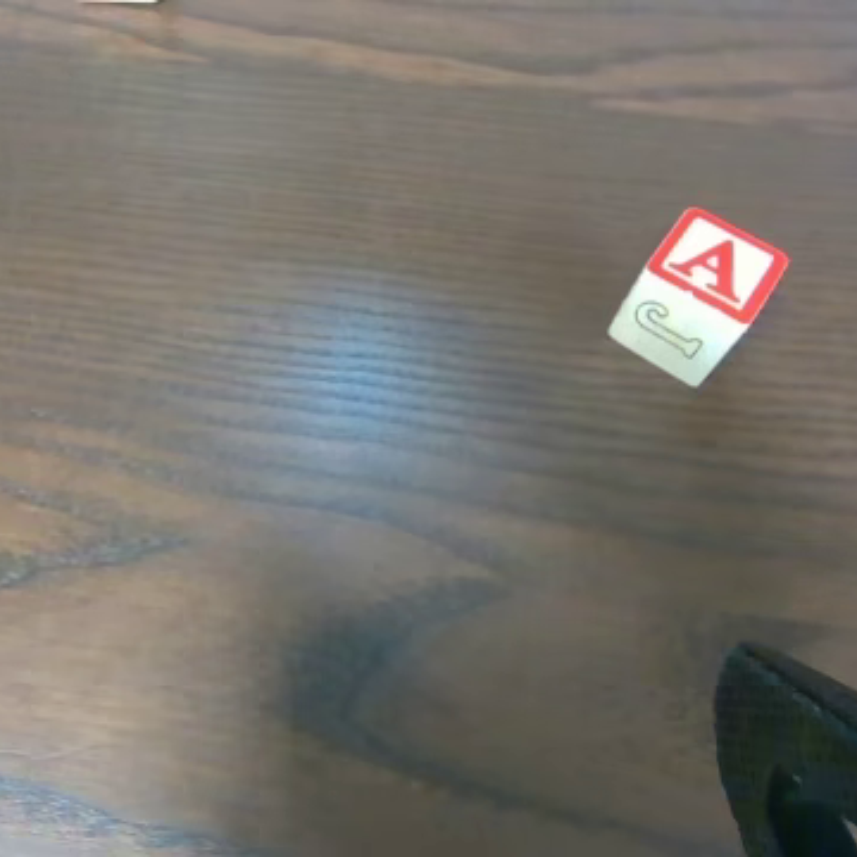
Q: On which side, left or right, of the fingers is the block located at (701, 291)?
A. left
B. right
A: B
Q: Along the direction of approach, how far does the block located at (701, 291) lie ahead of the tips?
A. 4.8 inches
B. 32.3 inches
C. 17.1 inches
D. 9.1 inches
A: A
